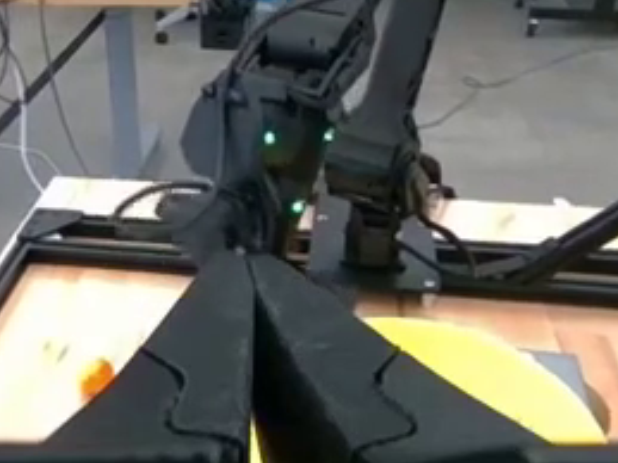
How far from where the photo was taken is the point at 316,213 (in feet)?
2.844

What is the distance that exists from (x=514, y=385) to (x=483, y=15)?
3.998 meters

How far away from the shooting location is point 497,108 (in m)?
3.163

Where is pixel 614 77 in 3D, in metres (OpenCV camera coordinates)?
(1.259, -0.657, 3.440)

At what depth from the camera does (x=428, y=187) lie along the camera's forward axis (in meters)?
0.824

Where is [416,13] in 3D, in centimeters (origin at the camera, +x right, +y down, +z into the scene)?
(9.5, -20.0, 71.4)

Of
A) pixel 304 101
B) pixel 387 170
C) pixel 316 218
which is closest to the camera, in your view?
pixel 304 101

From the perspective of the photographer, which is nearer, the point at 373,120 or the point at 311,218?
the point at 373,120

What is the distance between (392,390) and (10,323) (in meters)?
0.717

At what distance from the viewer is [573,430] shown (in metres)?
0.363

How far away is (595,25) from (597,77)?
27.23 inches

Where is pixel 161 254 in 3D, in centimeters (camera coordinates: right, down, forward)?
(-15.8, 2.4, 80.9)

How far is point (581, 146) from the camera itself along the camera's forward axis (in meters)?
2.901

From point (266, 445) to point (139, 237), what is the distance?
2.510 ft

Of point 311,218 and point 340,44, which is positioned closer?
point 340,44

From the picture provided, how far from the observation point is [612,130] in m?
3.020

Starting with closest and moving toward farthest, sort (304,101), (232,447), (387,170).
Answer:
(232,447), (304,101), (387,170)

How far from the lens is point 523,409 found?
38.7 cm

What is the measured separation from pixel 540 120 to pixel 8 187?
1995mm

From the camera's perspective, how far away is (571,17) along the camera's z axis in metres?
3.879

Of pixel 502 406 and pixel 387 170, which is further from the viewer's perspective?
pixel 387 170

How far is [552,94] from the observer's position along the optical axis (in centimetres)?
328.4

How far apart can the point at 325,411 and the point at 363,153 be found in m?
0.664
